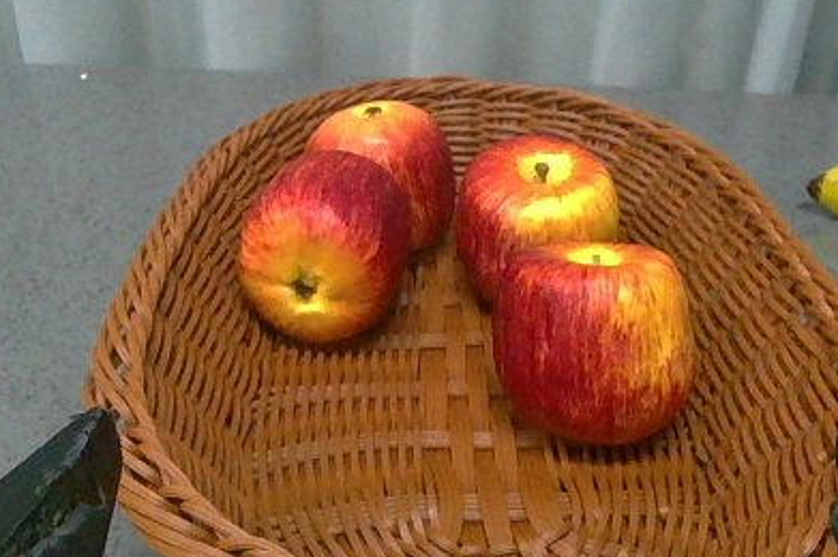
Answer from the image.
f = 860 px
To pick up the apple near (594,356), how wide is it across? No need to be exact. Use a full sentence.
Edge to edge, the apple near (594,356) spans 6 centimetres.
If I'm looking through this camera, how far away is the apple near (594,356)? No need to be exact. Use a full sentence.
The z-distance from the camera to the apple near (594,356) is 26 centimetres.
